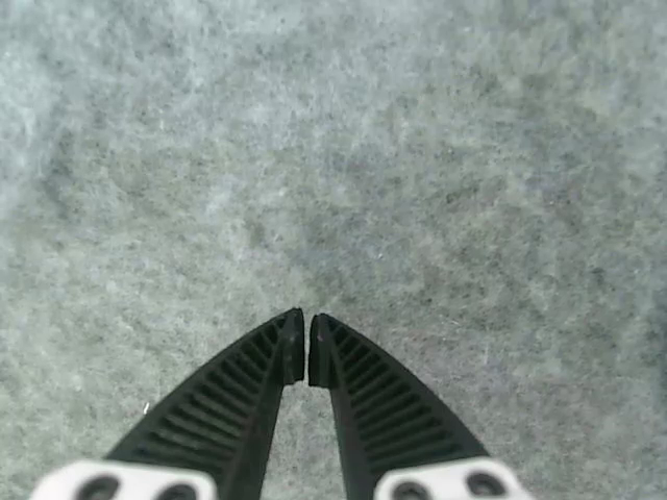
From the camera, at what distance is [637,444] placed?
14.2cm

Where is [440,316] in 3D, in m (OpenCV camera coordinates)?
(0.027, 0.019, 0.133)

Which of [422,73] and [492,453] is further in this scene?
[492,453]

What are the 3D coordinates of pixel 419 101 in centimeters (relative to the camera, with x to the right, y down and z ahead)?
(1.9, -3.8, 12.1)

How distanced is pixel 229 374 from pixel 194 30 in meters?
0.08

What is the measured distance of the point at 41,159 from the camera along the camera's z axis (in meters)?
0.12

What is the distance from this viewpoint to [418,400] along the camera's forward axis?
95mm

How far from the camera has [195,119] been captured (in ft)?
0.40

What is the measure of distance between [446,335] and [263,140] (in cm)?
7.4

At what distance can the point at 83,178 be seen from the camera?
0.407 ft

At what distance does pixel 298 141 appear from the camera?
0.404 ft

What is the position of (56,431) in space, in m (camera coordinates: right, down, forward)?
(-0.084, 0.053, 0.137)

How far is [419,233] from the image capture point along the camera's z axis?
0.13 metres

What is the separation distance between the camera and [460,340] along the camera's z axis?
134 millimetres

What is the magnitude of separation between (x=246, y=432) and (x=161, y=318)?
0.193 ft

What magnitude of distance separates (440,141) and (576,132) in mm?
35

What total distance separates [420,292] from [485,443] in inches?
2.01

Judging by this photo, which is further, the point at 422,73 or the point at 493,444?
the point at 493,444

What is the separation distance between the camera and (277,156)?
0.406 feet

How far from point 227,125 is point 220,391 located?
0.220 feet
